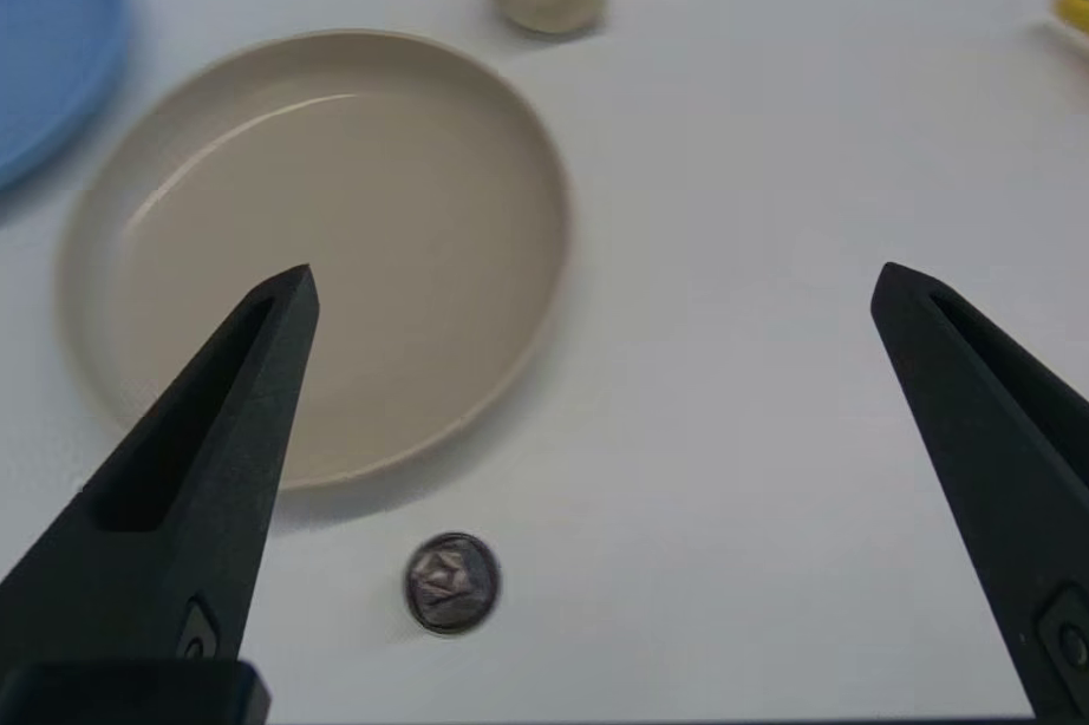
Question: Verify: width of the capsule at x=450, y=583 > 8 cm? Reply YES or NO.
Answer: NO

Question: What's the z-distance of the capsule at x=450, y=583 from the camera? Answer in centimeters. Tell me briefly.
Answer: The camera sees the capsule at x=450, y=583 at a depth of 27 cm.

